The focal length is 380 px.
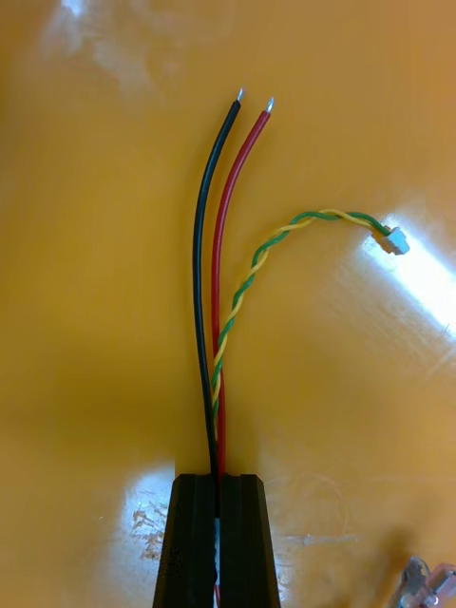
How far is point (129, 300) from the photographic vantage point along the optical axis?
0.286 ft

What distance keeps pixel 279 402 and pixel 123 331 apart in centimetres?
4.3

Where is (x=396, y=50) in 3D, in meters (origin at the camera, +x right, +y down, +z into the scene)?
(0.037, -0.054, 0.078)

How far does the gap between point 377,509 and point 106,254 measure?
0.10 metres

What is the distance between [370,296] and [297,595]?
92 millimetres

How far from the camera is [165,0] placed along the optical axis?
7.4cm

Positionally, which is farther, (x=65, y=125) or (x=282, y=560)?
(x=282, y=560)

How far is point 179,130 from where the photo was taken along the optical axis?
0.260ft

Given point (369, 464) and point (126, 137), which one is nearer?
point (126, 137)

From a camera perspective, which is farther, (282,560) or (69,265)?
(282,560)

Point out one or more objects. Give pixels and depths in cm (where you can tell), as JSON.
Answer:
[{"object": "black cable", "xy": [198, 237]}, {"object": "red cable", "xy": [223, 209]}, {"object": "small white connector", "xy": [394, 243], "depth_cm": 8.8}]

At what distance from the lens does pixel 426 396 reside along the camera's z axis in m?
0.10

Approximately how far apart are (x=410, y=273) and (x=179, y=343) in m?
0.06

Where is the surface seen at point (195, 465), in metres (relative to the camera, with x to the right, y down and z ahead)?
(-0.007, 0.043, 0.099)

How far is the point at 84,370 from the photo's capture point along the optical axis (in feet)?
0.30

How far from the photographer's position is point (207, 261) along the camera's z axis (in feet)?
0.28

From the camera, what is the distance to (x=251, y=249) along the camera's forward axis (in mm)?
86

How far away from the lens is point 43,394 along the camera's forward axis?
9.2cm
